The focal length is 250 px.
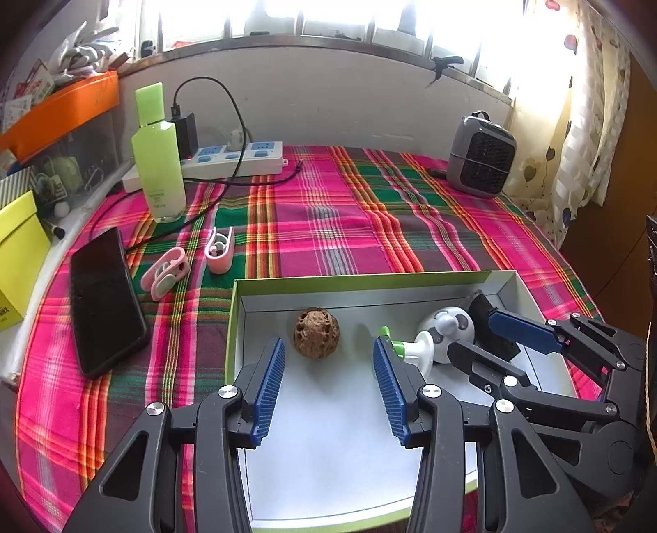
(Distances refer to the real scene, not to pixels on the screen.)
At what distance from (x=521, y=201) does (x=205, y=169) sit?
0.769 m

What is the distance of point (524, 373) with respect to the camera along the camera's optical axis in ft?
0.292

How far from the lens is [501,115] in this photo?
17.95 inches

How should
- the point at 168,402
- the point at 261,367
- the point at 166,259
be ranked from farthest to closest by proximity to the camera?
the point at 166,259
the point at 168,402
the point at 261,367

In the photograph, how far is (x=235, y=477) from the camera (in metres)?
0.047

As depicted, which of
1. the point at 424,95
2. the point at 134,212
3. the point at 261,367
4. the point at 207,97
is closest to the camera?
the point at 261,367

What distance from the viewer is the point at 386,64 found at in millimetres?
365

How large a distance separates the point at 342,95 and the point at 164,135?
1.242ft

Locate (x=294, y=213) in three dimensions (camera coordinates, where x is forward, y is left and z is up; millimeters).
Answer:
(257, 35, 68)

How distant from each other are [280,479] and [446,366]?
0.439 ft

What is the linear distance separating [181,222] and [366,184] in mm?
240

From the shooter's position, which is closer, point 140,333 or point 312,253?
point 140,333

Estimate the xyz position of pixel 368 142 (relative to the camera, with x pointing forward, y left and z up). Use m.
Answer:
(0.497, -0.091, 0.302)

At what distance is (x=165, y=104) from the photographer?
329mm

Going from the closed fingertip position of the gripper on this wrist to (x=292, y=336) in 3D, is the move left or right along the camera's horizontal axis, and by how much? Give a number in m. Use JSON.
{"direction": "left", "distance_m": 0.024}

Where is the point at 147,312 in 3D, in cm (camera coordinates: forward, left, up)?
(16.2, 14.3, -2.7)

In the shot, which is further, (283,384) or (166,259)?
(166,259)

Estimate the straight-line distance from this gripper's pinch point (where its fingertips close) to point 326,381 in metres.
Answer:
0.035

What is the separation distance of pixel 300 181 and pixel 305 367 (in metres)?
0.245

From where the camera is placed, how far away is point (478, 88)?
0.403m

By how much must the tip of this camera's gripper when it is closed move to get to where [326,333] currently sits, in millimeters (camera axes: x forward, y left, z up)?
(14, 1, 2)

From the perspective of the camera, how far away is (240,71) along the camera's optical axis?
0.332 meters

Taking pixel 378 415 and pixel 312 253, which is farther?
pixel 312 253

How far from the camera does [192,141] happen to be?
0.938 ft

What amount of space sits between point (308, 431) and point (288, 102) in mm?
519

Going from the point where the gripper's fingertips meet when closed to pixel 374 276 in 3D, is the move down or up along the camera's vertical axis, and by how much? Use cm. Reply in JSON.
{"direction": "up", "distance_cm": 3.6}

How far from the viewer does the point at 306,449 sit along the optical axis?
11.9cm
